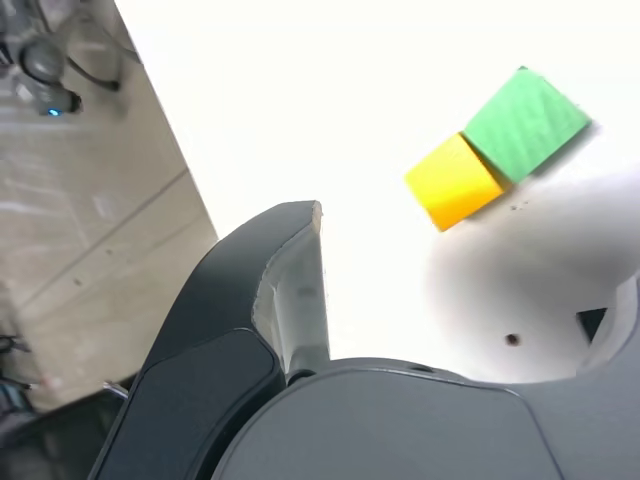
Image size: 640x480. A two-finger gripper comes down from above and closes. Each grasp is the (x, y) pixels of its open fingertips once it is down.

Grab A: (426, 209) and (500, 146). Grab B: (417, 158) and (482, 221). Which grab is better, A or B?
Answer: B

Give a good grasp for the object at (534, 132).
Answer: [[460, 112], [532, 195]]

